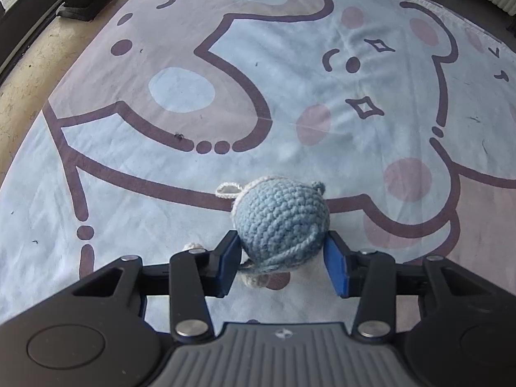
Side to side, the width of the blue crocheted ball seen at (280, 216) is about 4.5 cm.
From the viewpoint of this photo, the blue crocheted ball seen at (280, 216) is 14.1 cm away.
